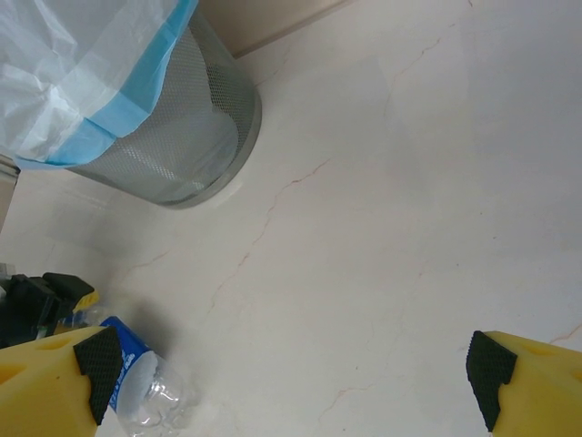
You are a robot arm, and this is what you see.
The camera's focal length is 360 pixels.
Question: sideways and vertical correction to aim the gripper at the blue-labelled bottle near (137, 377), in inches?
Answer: Left 6.0 inches and down 8.9 inches.

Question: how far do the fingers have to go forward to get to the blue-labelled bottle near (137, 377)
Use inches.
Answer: 6.8 inches.

